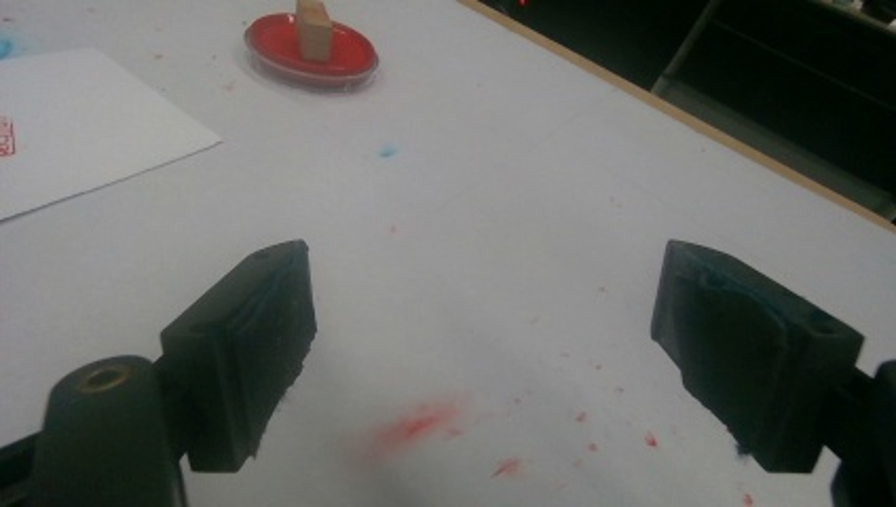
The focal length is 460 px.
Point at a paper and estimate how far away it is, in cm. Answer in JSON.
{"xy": [91, 129], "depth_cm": 19.9}
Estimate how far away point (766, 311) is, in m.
0.071
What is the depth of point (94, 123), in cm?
20.2
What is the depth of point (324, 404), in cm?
14.3
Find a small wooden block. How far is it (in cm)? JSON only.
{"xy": [315, 36], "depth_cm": 26.4}
